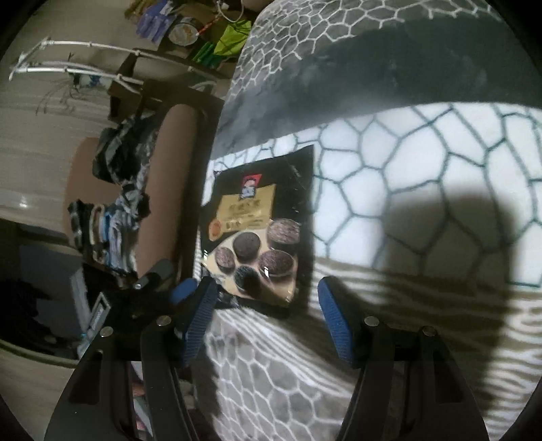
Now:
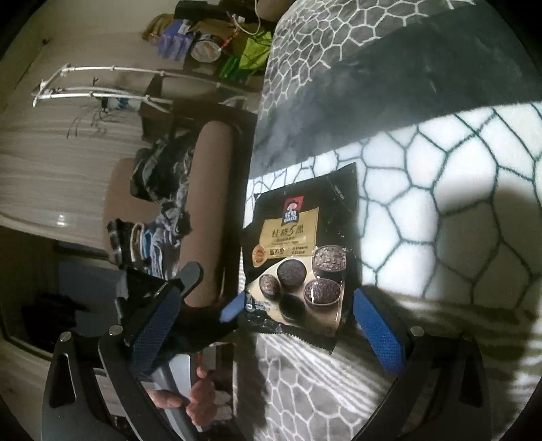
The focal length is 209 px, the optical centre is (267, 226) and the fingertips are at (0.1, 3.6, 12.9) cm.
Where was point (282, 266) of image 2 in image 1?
[238, 238]
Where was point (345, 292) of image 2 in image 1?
[298, 265]
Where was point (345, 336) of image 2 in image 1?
[298, 307]
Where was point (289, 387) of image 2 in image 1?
[247, 364]
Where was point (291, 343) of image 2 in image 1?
[246, 318]
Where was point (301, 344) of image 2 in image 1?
[256, 318]
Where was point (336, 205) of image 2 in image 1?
[292, 182]
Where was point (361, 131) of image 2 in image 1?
[320, 117]
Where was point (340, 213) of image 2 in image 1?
[295, 190]
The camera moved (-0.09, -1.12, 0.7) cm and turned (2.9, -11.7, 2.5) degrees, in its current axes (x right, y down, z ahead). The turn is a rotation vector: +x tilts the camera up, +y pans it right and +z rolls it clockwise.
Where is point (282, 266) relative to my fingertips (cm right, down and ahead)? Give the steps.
Same point in image 1: (238, 238)
Lens distortion: small
With the camera's turn undone = (238, 238) rotated by (-2.9, 11.7, -2.5) degrees = (282, 249)
Shift in y = 249 - 266 = -17 px
Pixels from centre = 249 - 226 = 23 px
Depth = (focal length * move down - pixels from centre * move ahead) / shift = (209 * (-1.12) - 23 * 0.7) / (-17) = (-234.08 - 16.1) / (-17) = -250.18 / (-17) = 14.7 cm
Right of the camera = (x - centre x) * depth / focal length = (282 - 267) * 14.7 / 209 = 1.1 cm
Down from the camera = (y - centre y) * depth / focal length = (266 - 226) * 14.7 / 209 = 2.8 cm
Offset = (right, down, depth) - fingertips = (1.1, 2.8, 14.7) - (0.1, 3.6, 12.9) = (1.0, -0.8, 1.8) cm
Between the fingers? no
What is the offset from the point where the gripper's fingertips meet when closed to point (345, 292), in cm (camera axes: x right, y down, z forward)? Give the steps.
Same point in image 1: (298, 265)
Lens distortion: too large to triangulate
Depth ≈ 11.5 cm
Right of the camera ≈ 4.7 cm
Down from the camera ≈ 3.9 cm
Offset = (right, down, depth) - fingertips = (4.7, 3.9, 11.5) - (0.1, 3.6, 12.9) = (4.6, 0.3, -1.4) cm
Between the fingers? maybe
